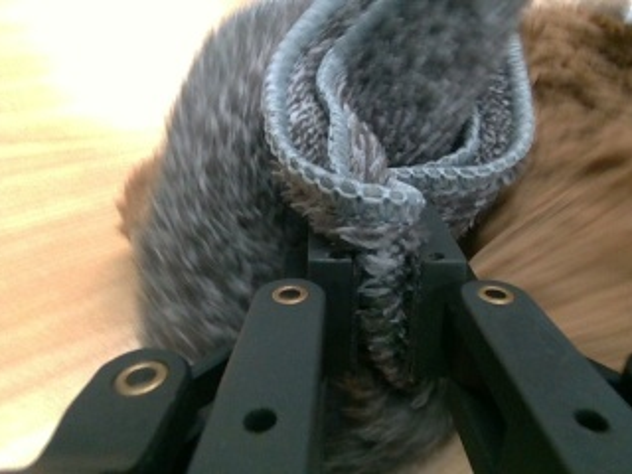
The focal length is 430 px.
Depth to the folded ribbed hem at (382,198), please. (in cm)
~8.3 centimeters

How far is the spot at pixel (218,232) from me, looking through this camera (cm)?
~10.4 centimeters

How much more depth does the spot at pixel (190,253) have than the spot at pixel (299,320) (cm)?
~3.7 centimeters

If I'm looking through this camera, how far away is the spot at pixel (168,318) (cm)?
~10.7 centimeters

I need to know which is nearer the camera, the spot at pixel (492,330) or the spot at pixel (409,362).
The spot at pixel (492,330)

depth from camera for the spot at pixel (297,64)
(in cm)
~10.2 centimeters

Estimate, in the real 3D scene, the distance from the spot at pixel (190,253) to the folded ribbed hem at (382,198). (in cm)
~5.0 centimeters

